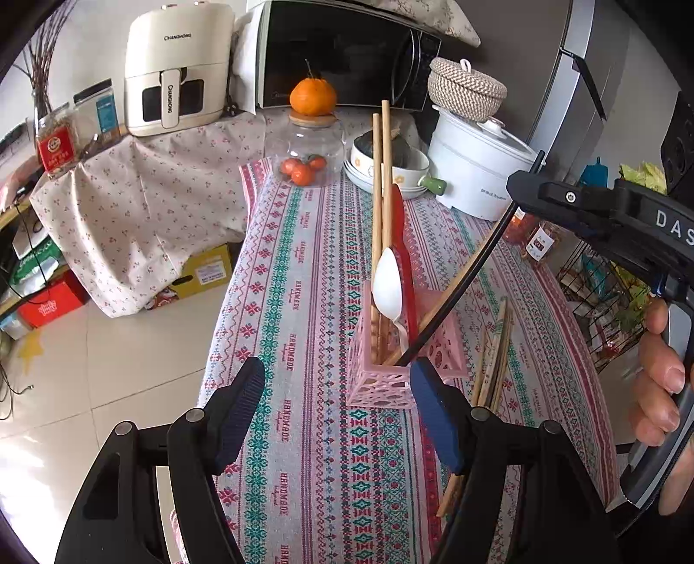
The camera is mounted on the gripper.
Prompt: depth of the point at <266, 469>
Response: 19.2 cm

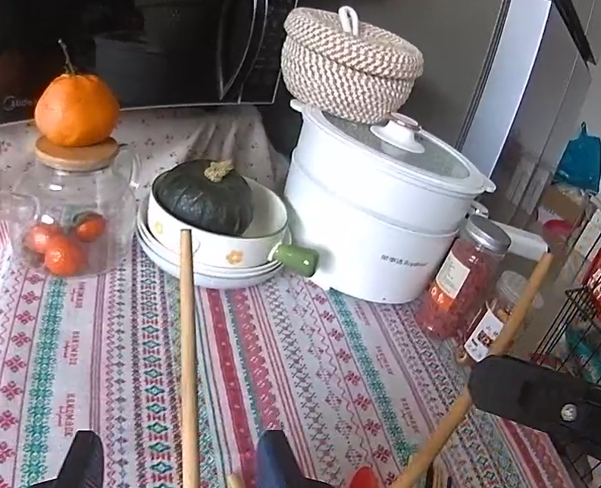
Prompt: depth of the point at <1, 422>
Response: 27.2 cm

